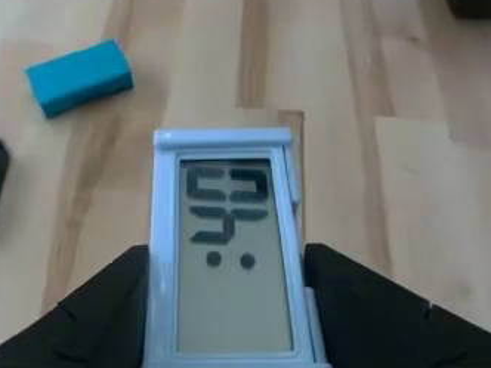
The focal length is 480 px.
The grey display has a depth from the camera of 102 mm.
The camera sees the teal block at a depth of 306 mm.
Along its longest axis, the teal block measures 63 mm.
